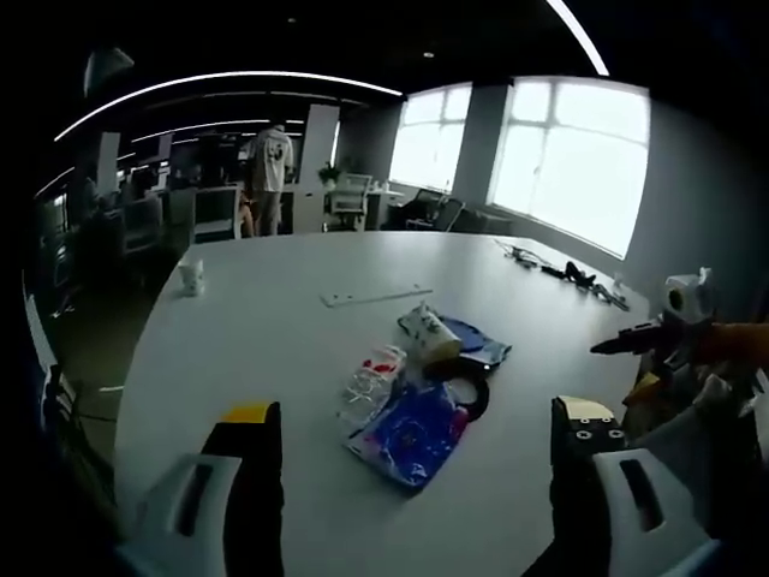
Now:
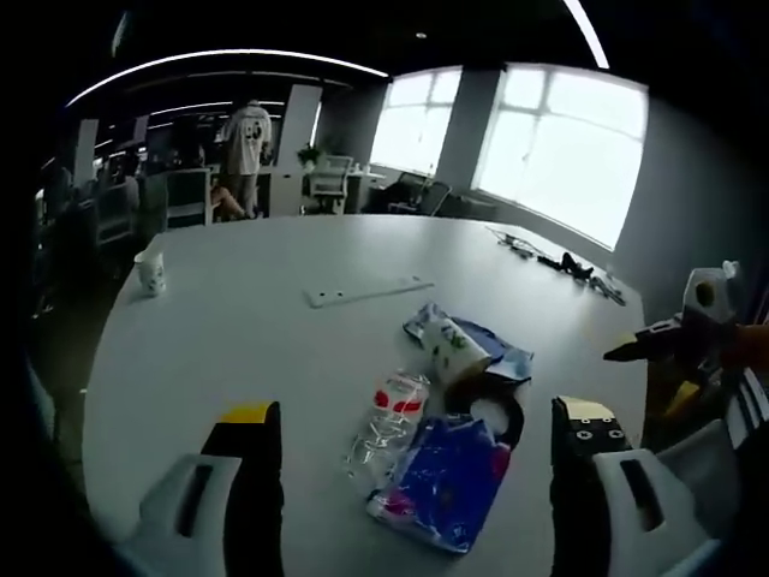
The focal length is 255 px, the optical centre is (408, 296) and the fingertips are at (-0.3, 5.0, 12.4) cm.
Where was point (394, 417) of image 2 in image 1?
[375, 377]
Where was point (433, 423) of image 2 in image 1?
[407, 389]
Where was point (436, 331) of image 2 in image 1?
[418, 320]
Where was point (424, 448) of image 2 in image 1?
[398, 408]
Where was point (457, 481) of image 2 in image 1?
[420, 431]
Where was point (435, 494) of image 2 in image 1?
[399, 435]
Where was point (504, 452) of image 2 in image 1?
[462, 415]
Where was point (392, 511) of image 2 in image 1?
[365, 447]
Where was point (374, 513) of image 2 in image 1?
[352, 448]
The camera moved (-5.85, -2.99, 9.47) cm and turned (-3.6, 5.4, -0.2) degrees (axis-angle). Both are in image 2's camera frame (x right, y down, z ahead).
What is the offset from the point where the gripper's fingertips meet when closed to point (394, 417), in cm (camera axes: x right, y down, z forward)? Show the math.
Same point in image 1: (375, 377)
Lens distortion: too large to triangulate
Estimated depth ≈ 21.3 cm
Right of the camera ≈ -1.3 cm
Down from the camera ≈ 11.0 cm
Offset = (right, down, depth) - fingertips = (-1.3, 11.0, 21.3) - (-0.3, 5.0, 12.4) = (-1.0, 6.0, 8.9) cm
Is that point where the fingertips would close? no
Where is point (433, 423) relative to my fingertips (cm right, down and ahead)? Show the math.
Same point in image 1: (407, 389)
Lens distortion: too large to triangulate
Estimated depth ≈ 24.6 cm
Right of the camera ≈ 2.6 cm
Down from the camera ≈ 13.6 cm
Offset = (right, down, depth) - fingertips = (2.6, 13.6, 24.6) - (-0.3, 5.0, 12.4) = (2.9, 8.6, 12.2) cm
Is that point where the fingertips would close? no
